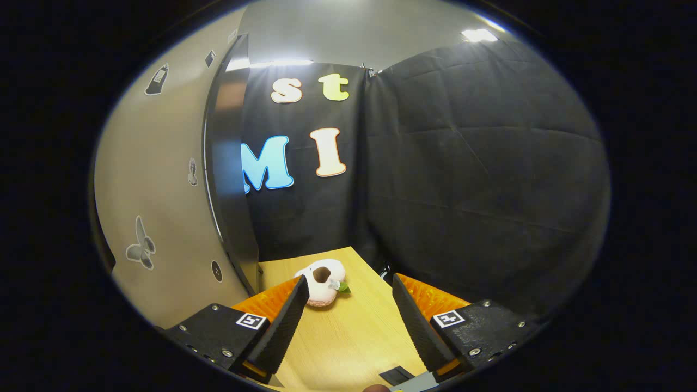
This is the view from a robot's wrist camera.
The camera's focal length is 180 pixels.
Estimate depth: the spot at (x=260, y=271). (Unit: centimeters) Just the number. 55.8
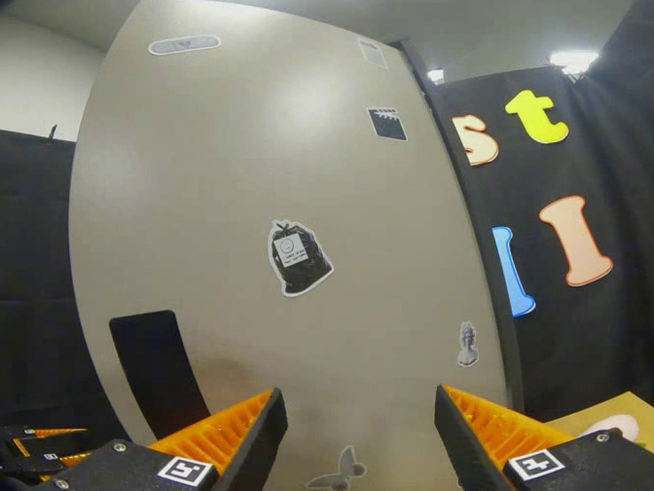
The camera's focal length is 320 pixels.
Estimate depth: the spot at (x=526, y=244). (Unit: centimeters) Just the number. 79.4
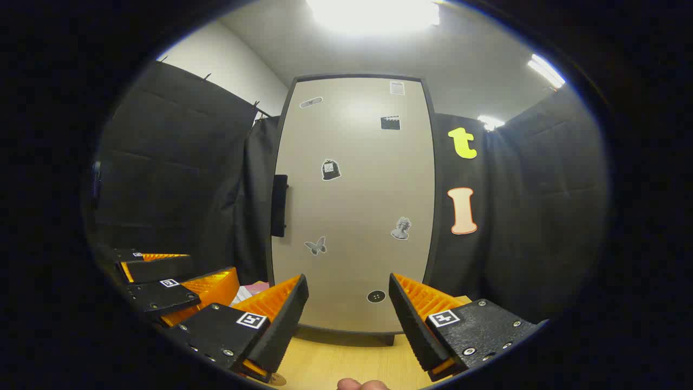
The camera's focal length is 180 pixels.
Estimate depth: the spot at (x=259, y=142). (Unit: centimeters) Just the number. 110.3
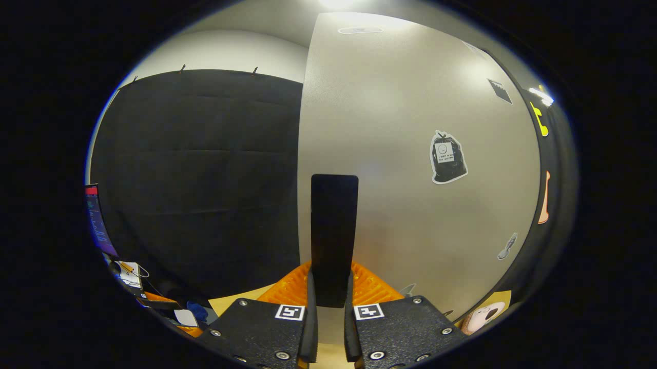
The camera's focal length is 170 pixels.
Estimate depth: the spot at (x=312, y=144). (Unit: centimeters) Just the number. 15.3
